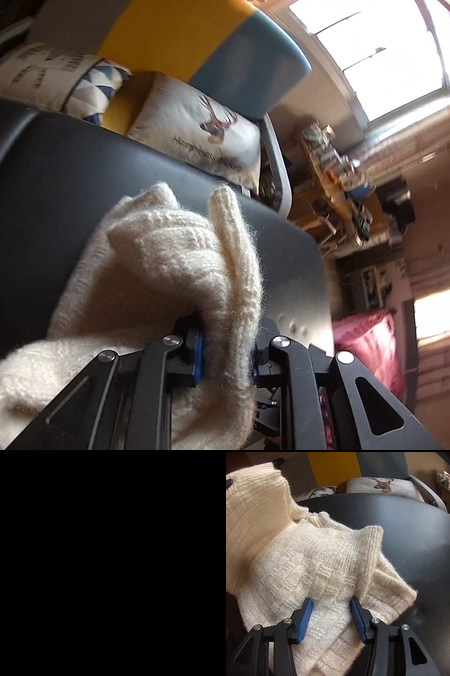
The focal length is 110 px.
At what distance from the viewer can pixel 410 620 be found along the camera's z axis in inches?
4.22

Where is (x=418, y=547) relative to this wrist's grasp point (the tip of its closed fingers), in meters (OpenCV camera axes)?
(0.167, -0.083, 0.036)

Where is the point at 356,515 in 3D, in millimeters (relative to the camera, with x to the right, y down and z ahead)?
(48, -123, 245)

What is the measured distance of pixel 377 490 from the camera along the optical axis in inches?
19.35

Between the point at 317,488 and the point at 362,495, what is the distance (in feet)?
1.88

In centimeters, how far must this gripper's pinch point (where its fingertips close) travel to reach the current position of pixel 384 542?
14.2

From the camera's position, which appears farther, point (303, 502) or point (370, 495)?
point (303, 502)

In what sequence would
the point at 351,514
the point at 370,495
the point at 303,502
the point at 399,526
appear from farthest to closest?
1. the point at 303,502
2. the point at 370,495
3. the point at 351,514
4. the point at 399,526

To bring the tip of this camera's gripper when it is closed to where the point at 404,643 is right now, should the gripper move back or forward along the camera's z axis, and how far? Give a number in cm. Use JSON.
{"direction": "back", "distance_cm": 7.7}

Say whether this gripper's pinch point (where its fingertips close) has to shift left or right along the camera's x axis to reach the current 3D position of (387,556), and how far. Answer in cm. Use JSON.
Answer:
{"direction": "right", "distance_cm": 9.4}

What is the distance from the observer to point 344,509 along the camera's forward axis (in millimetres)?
271

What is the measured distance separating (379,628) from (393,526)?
8.19 inches

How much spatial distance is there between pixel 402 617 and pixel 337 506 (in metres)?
0.32

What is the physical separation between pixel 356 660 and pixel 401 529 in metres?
0.25

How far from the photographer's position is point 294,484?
2.553 ft

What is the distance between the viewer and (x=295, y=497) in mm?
709

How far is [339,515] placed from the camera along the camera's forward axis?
10.16 inches

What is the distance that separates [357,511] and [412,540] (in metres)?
0.16

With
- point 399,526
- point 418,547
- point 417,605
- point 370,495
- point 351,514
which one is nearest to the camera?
point 417,605

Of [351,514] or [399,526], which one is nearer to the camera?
[399,526]

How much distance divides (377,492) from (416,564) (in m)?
0.56

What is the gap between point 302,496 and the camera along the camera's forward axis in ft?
2.21

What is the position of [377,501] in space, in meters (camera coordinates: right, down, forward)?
(0.125, -0.193, 0.268)

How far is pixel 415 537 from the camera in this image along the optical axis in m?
0.17

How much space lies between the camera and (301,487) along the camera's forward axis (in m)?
0.79

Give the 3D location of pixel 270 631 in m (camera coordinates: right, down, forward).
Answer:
(-0.056, 0.056, 0.062)

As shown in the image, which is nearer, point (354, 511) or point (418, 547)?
point (418, 547)
